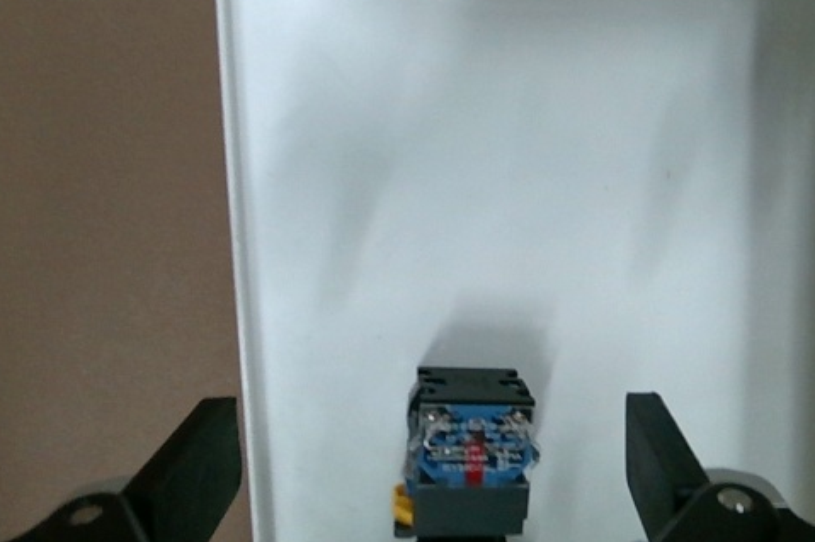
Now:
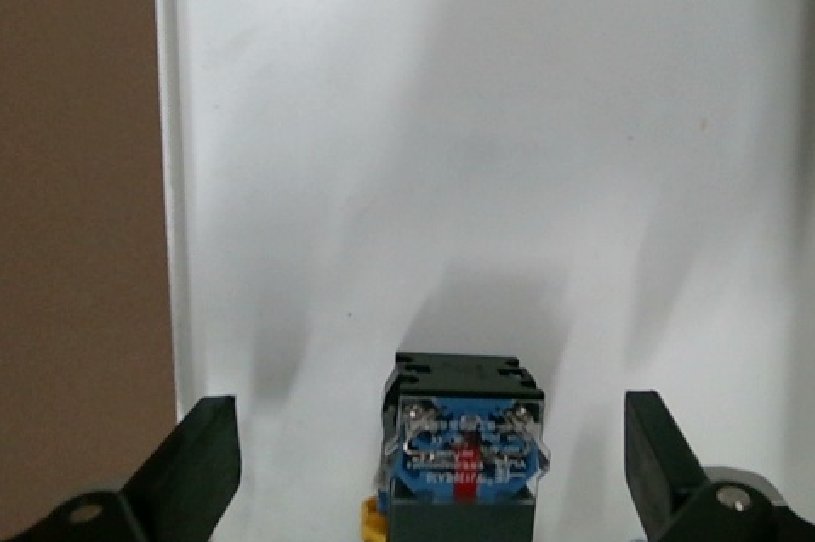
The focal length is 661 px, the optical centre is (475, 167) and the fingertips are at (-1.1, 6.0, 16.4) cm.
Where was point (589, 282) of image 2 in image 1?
[574, 308]
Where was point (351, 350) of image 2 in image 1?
[380, 366]
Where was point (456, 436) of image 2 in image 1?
[466, 435]
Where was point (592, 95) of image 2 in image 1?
[575, 154]
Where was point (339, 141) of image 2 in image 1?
[368, 198]
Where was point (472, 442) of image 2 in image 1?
[478, 439]
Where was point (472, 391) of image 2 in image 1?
[478, 399]
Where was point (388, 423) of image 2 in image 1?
[412, 425]
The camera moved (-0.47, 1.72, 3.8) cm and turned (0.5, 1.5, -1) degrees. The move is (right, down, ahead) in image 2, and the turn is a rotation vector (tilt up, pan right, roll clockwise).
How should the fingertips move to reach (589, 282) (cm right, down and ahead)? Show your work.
In image 1: (574, 308)
Lens distortion: small
Corrected for the turn = (574, 308) rotated by (-0.5, -1.5, 1) degrees = (554, 315)
Parallax in x = 554 − 589 = -35 px
Pixels from centre = 554 − 475 = 79 px
Depth = (focal length × move right − pixels from centre × move ahead) / parallax = (661 × (-0.47) − 79 × 3.8) / (-35) = (-310.67 − 300.2) / (-35) = -610.87 / (-35) = 17.5 cm
Right of the camera = (x − centre x) × depth / focal length = (589 − 475) × 17.5 / 661 = 3.0 cm
Down from the camera = (y − centre y) × depth / focal length = (282 − 167) × 17.5 / 661 = 3.0 cm
Offset = (right, down, depth) − fingertips = (3.0, 3.0, 17.5) − (-1.1, 6.0, 16.4) = (4.1, -3.0, 1.1) cm
Would the fingertips close on that exact spot? no
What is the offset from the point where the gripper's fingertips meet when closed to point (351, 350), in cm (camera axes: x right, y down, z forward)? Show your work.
In image 1: (380, 366)
Lens distortion: small, but the parallax is too slight for a reliable depth
Depth by eye ≈ 17.0 cm
Right of the camera = (x − centre x) × depth / focal length = (351 − 475) × 17.0 / 661 = -3.2 cm
Down from the camera = (y − centre y) × depth / focal length = (350 − 167) × 17.0 / 661 = 4.7 cm
Offset = (right, down, depth) − fingertips = (-3.2, 4.7, 17.0) − (-1.1, 6.0, 16.4) = (-2.1, -1.3, 0.6) cm
Would the fingertips close on that exact spot? maybe
